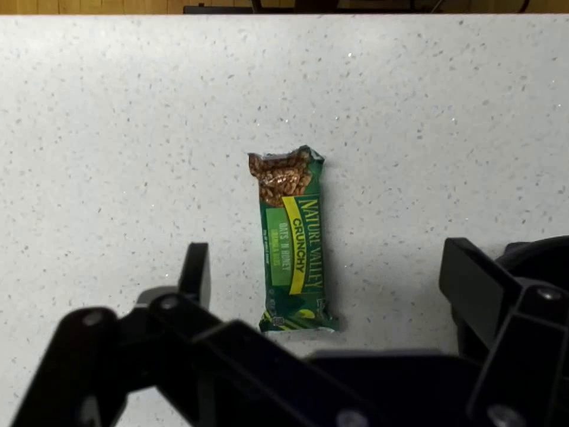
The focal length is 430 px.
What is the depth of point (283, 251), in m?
0.291
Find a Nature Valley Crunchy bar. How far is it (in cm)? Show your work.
Location: (286, 172)
Edges: (287, 154), (298, 328)
Span in the image = sqrt((298 - 287)^2 + (328 - 154)^2) = 174 px
Real span ≈ 12.0 cm
Distance = focal length * real span / span in the image = 430 * 12.0 / 174 = 29.7 cm
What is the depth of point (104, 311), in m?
0.111
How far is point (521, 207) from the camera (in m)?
0.294
